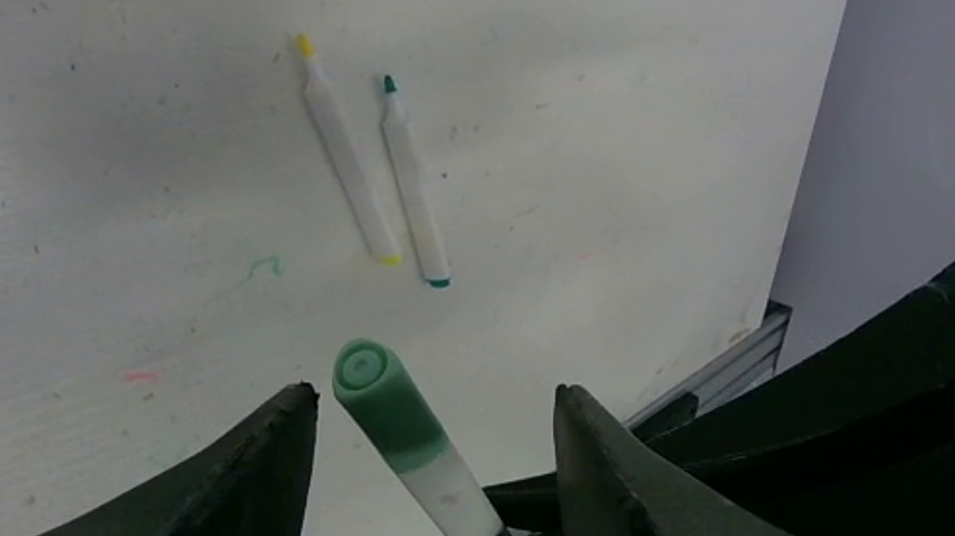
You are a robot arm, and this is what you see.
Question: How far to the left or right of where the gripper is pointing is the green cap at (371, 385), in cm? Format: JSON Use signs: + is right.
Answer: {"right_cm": -1.1}

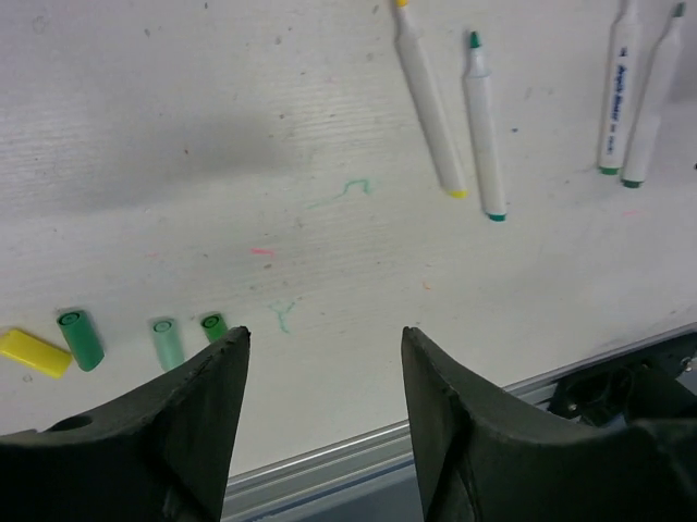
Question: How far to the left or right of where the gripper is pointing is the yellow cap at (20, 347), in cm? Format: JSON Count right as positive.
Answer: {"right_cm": -15.1}

